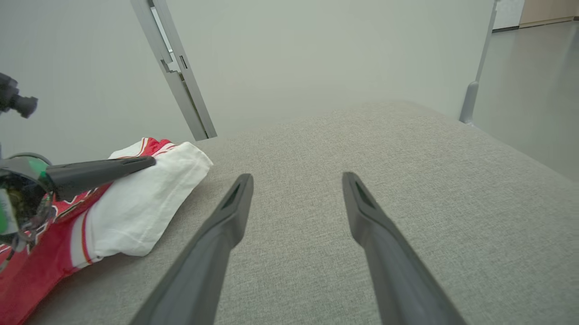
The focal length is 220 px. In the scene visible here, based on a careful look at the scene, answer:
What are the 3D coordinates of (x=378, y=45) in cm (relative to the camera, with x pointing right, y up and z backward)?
(27.7, 36.1, -68.1)

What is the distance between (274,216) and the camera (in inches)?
9.51

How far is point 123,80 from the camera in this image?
0.627m

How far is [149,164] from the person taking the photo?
0.231 meters

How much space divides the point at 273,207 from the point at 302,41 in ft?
1.860

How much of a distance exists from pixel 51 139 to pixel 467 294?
41.01 inches

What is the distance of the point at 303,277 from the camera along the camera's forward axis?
188 millimetres

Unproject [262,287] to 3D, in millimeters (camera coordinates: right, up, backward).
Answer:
(-22, -105, -186)

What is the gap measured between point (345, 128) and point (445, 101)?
0.670 metres

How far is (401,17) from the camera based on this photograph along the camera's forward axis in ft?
2.124

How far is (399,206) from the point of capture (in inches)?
9.05

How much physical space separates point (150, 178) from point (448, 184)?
320 mm

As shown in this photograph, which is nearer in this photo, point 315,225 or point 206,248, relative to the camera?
point 206,248

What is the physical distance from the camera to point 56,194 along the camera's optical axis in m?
0.168

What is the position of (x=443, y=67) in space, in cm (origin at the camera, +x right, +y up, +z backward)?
(52.8, 32.2, -74.6)

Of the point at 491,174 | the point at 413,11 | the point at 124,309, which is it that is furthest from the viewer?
the point at 413,11

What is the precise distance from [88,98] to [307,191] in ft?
2.449

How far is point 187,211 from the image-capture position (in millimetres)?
267

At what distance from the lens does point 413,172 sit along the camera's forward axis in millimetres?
269

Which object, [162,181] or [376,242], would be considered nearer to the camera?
[376,242]

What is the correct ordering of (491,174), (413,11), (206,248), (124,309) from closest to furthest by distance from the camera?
(206,248)
(124,309)
(491,174)
(413,11)

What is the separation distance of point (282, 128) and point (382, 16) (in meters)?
0.505

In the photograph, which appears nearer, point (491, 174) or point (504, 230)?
point (504, 230)
